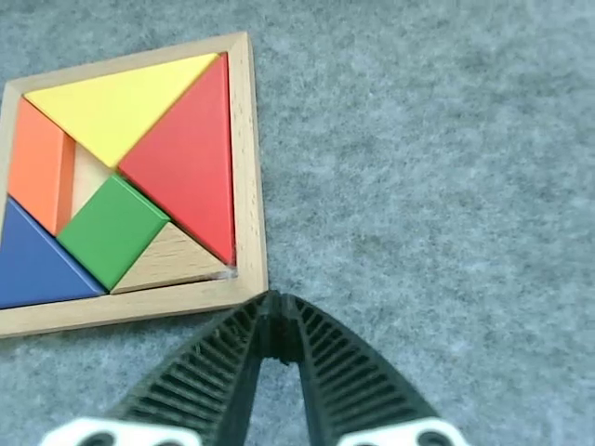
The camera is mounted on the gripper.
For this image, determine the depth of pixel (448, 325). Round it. Approximately 14 cm
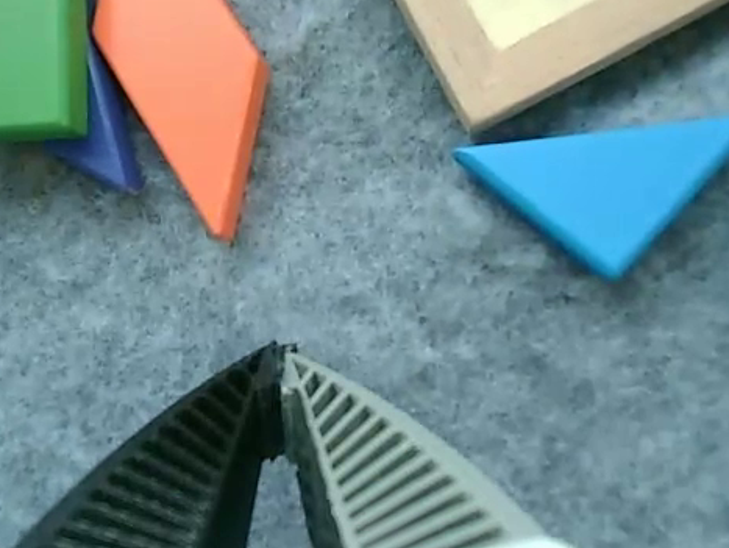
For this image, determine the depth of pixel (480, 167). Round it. Approximately 12 cm
